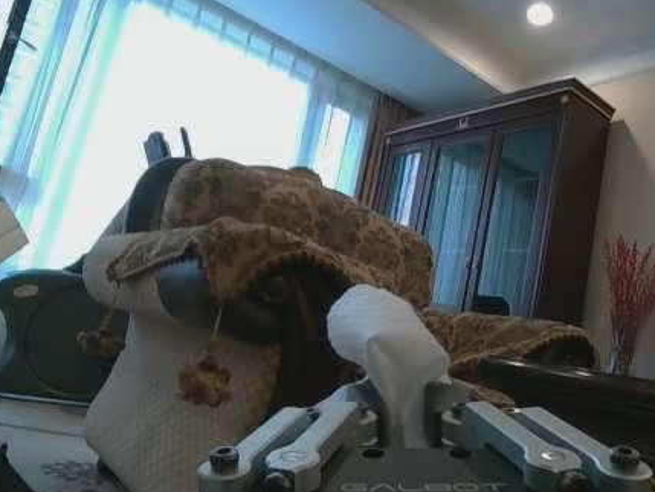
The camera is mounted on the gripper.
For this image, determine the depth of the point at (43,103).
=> 3.24 m.
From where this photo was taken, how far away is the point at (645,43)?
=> 3.26 m.
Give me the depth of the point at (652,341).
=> 2.73 m.
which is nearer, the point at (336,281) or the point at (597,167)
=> The point at (336,281).
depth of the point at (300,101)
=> 4.16 m.
